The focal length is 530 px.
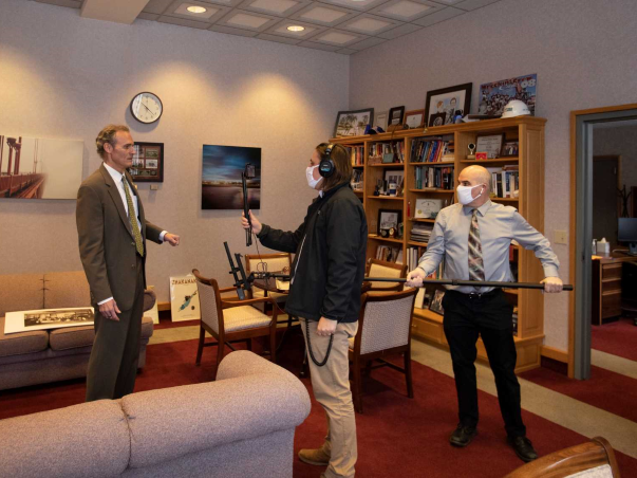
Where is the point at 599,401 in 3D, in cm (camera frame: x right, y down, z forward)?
(206, 119, 396)

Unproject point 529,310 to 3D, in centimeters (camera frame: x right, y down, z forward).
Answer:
(182, 62, 463)

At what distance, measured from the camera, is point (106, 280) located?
279cm

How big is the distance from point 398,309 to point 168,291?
3.23 metres

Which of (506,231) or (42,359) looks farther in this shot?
(42,359)

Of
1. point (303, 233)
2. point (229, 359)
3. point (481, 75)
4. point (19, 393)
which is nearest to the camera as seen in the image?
point (229, 359)

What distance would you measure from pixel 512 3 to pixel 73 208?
15.6ft

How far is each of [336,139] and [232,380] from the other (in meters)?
5.21

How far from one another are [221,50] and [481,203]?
13.9 feet

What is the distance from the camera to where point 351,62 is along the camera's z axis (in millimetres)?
7113

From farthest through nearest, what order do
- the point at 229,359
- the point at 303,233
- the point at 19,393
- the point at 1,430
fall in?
the point at 19,393, the point at 303,233, the point at 229,359, the point at 1,430

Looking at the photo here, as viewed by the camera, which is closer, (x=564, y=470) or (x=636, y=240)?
(x=564, y=470)

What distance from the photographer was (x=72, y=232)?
5.46 m

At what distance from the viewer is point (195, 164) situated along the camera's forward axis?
613cm

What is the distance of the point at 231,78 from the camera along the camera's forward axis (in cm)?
631

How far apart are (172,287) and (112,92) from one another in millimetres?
2227

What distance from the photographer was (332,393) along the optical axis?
8.41 feet

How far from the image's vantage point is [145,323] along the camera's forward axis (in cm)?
410

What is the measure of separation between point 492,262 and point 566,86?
2296 mm

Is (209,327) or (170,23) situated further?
(170,23)

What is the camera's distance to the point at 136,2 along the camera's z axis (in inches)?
194

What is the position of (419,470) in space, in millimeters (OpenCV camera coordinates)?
(547, 1250, 2885)

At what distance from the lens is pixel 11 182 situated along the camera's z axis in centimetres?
513
